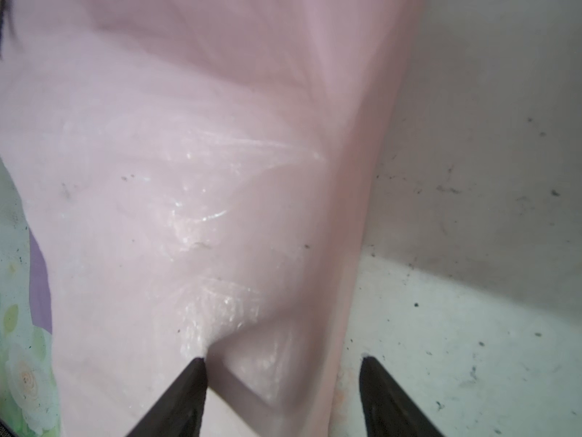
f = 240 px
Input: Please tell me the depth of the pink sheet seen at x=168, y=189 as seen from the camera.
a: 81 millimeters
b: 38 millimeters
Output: a: 81 millimeters
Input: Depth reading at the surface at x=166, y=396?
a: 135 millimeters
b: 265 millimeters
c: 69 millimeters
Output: c: 69 millimeters
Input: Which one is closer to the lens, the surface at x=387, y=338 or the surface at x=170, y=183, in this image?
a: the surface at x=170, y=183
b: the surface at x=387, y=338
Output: a: the surface at x=170, y=183
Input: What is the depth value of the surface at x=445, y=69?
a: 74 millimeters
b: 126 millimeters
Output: b: 126 millimeters
